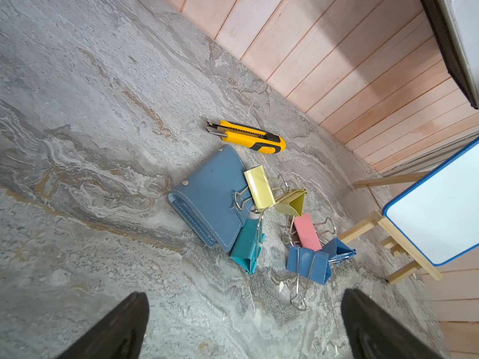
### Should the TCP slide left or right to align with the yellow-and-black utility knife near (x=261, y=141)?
right

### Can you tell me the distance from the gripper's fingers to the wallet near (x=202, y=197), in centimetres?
12.1

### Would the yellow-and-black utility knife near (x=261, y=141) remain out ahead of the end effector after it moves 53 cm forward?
No.

